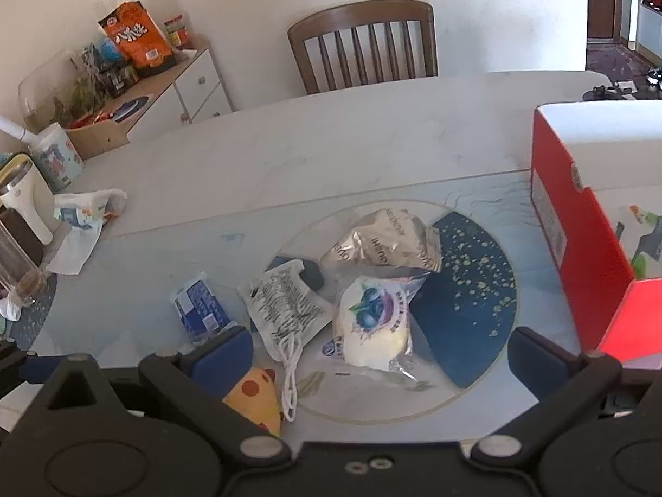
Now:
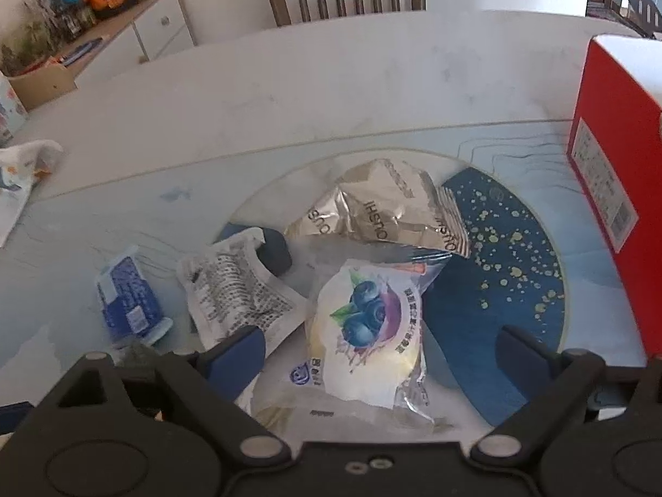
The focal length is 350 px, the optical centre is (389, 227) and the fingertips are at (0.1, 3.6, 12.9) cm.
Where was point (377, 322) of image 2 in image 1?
[378, 313]
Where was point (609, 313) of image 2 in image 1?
[552, 311]
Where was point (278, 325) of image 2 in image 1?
[313, 323]
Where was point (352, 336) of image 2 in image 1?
[362, 321]
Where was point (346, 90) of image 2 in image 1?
[361, 154]
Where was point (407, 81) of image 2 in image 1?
[409, 145]
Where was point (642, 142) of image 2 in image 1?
[564, 186]
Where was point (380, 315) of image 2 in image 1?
[380, 309]
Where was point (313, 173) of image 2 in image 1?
[337, 220]
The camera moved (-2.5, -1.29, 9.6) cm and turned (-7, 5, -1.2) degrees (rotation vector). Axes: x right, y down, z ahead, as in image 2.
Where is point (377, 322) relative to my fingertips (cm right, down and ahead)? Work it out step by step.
Same point in image 1: (378, 313)
Lens distortion: small
Without the rotation = (378, 313) rotated by (7, -5, 1.2) degrees = (346, 269)
Parallax in y = 269 - 322 = -53 px
Pixels from centre = 269 - 227 = 42 px
Depth = (focal length * move down - pixels from centre * move ahead) / parallax = (350 * (-1.29) - 42 * 9.6) / (-53) = (-451.5 - 403.2) / (-53) = -854.7 / (-53) = 16.1 cm
Right of the camera = (x - centre x) * depth / focal length = (377 - 389) * 16.1 / 350 = -0.6 cm
Down from the camera = (y - centre y) * depth / focal length = (322 - 227) * 16.1 / 350 = 4.4 cm
From the fingertips = (right, down, depth) - fingertips = (-0.6, 4.4, 16.1) - (0.1, 3.6, 12.9) = (-0.7, 0.8, 3.2) cm
Between the fingers? no
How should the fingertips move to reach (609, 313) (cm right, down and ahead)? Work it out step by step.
Same point in image 1: (552, 311)
Lens distortion: too large to triangulate
Depth by eye ~ 18.3 cm
Right of the camera ~ 13.8 cm
Down from the camera ~ 5.4 cm
From the fingertips = (right, down, depth) - fingertips = (13.8, 5.4, 18.3) - (0.1, 3.6, 12.9) = (13.7, 1.8, 5.4) cm
Between the fingers? no
